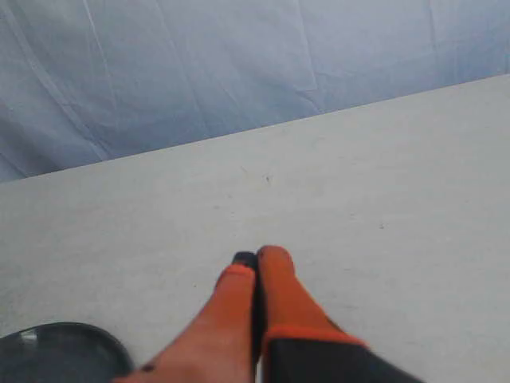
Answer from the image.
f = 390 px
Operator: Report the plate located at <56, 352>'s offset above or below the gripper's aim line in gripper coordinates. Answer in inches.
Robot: Down 8.3 in.
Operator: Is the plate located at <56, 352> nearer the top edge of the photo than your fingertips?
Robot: No.
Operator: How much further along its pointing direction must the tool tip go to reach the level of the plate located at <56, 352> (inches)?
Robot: 7.4 in.
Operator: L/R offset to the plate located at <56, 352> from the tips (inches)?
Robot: Left 7.1 in.
